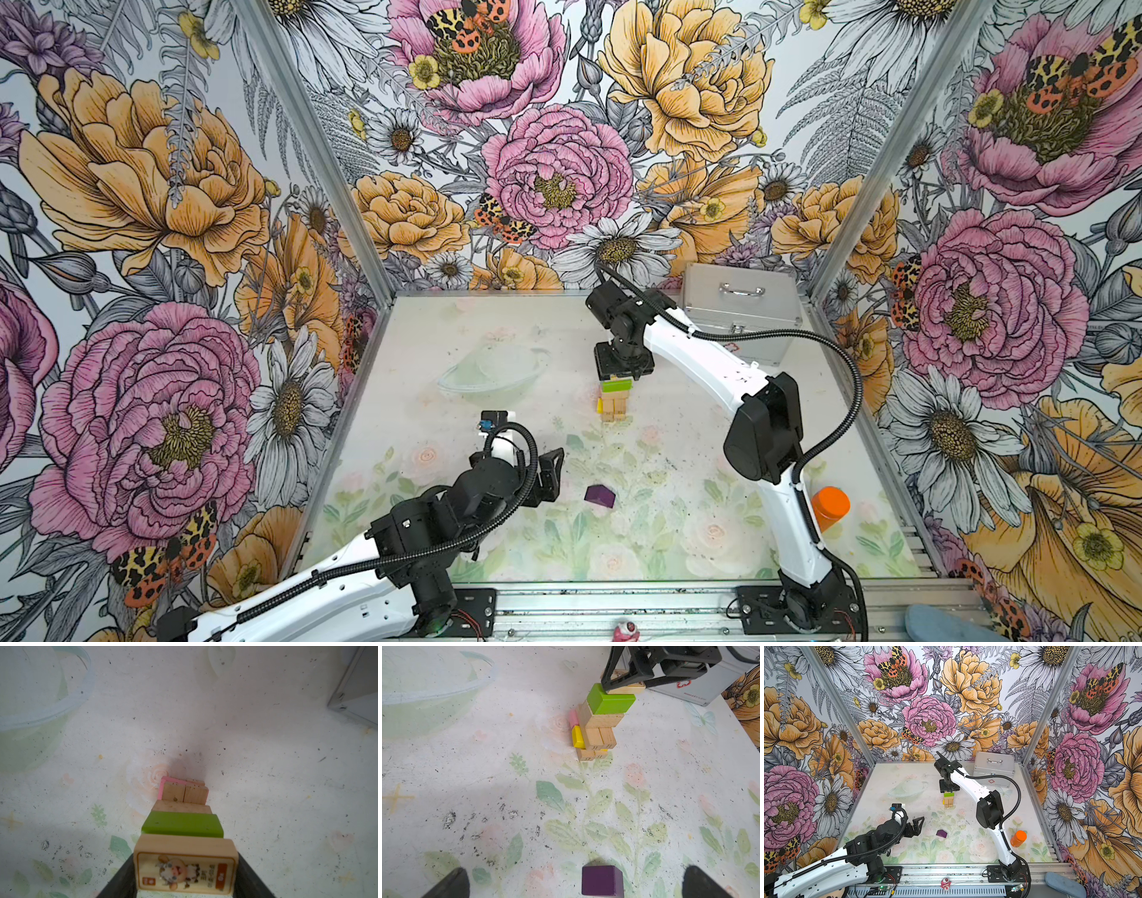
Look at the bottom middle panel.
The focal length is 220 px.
[INFO] fingertip advance needed to reach the purple block seen at (602, 881) (cm): 11.0
[INFO] lateral correction for the purple block seen at (602, 881) (cm; positive means left): -3.2
